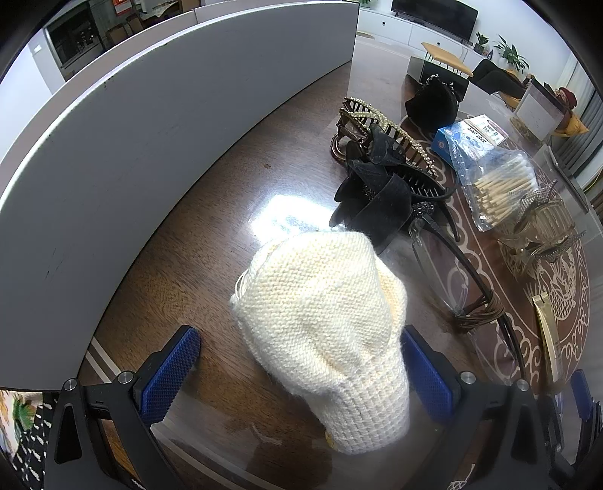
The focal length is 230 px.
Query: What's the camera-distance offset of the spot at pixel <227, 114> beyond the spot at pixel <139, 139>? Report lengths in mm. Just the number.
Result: 48
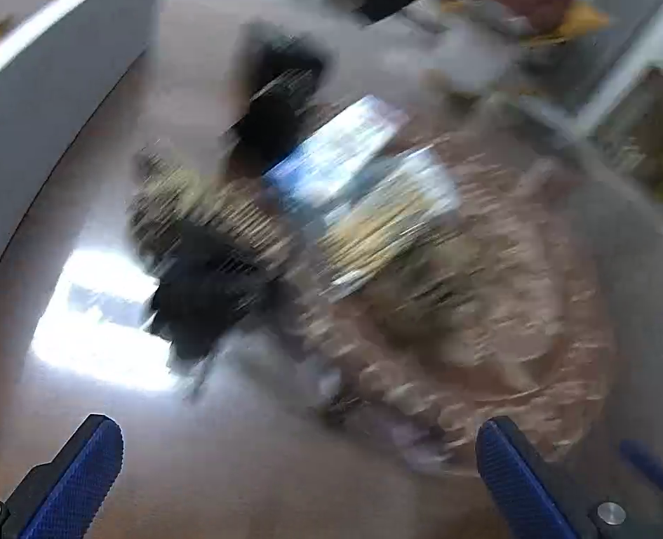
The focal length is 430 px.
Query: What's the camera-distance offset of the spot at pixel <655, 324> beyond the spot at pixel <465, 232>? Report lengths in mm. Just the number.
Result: 86
